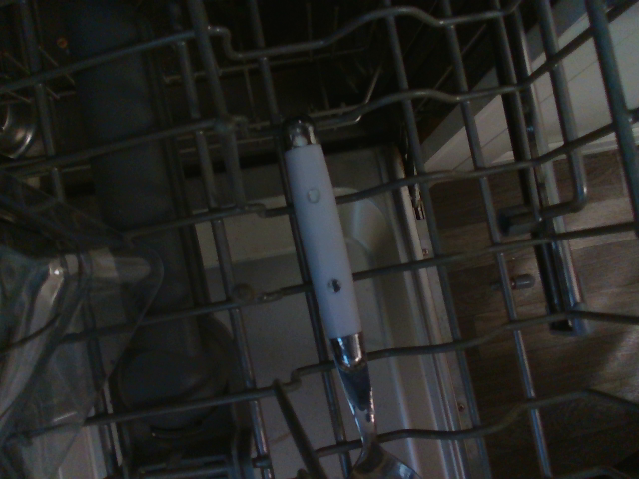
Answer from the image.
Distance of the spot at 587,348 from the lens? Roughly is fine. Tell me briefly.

About 125 centimeters.

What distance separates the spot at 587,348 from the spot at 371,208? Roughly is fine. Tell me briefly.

They're about 84 centimeters apart.

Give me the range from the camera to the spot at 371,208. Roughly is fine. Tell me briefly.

Maybe 62 centimeters.

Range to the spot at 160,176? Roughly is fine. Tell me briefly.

I'd say 22 centimeters.

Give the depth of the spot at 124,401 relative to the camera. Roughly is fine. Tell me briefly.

22 centimeters.

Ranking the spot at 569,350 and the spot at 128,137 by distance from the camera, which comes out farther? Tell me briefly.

That would be the spot at 569,350.

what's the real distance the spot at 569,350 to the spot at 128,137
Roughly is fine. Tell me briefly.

I'd say 121 centimeters.

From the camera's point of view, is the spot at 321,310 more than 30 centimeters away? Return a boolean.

False

